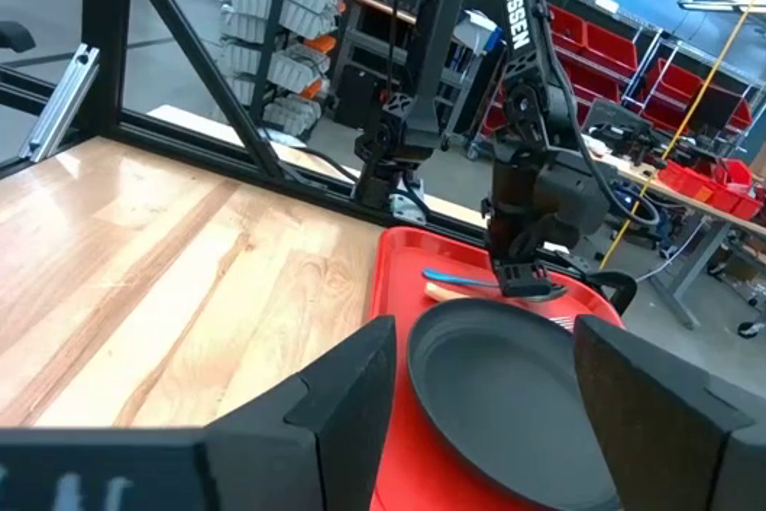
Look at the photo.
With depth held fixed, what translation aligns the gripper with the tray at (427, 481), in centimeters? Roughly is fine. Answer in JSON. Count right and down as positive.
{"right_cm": -2, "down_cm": 21}
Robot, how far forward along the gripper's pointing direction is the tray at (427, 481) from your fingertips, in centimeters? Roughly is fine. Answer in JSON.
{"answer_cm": 15}
